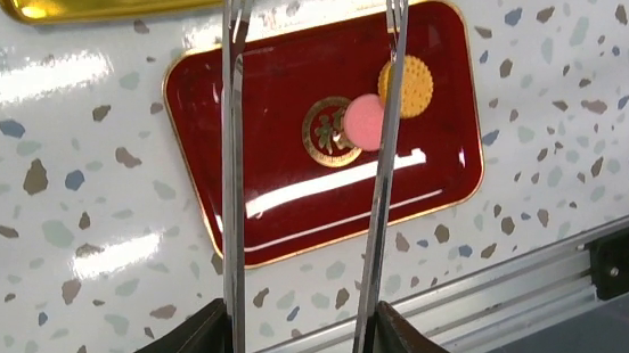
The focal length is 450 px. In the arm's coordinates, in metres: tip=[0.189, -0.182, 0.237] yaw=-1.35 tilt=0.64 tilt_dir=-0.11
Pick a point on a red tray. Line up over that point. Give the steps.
Red tray: at (295, 207)
Spot straight below the gripper: (246, 200)
Offset right in the picture ≈ 0.040 m
Offset up in the picture ≈ -0.008 m
Picture right, in the arm's axes = (cos(yaw), sin(yaw)) = (cos(-1.35), sin(-1.35)) = (0.219, -0.976)
Picture up, in the arm's axes = (-sin(yaw), cos(yaw)) = (0.976, 0.219)
Move = offset right × picture right + offset up × picture up = 0.040 × (0.219, -0.976) + (-0.008) × (0.976, 0.219) = (0.001, -0.041) m
Goal = tip + move = (0.189, -0.182) + (0.001, -0.041) = (0.190, -0.223) m
Distance to move = √(0.001² + (-0.041)²) = 0.041 m
Already lined up (within 0.02 m)? 0.041 ≥ 0.02, so no
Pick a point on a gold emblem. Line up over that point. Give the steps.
Gold emblem: at (325, 133)
Spot straight below the gripper: (246, 200)
Offset right in the picture ≈ 0.065 m
Offset up in the picture ≈ 0.052 m
Picture right, in the arm's axes = (cos(yaw), sin(yaw)) = (cos(-1.35), sin(-1.35)) = (0.219, -0.976)
Picture up, in the arm's axes = (-sin(yaw), cos(yaw)) = (0.976, 0.219)
Move = offset right × picture right + offset up × picture up = 0.065 × (0.219, -0.976) + 0.052 × (0.976, 0.219) = (0.065, -0.052) m
Goal = tip + move = (0.189, -0.182) + (0.065, -0.052) = (0.254, -0.234) m
Distance to move = √(0.065² + (-0.052)²) = 0.083 m
Already lined up (within 0.02 m)? 0.083 ≥ 0.02, so no
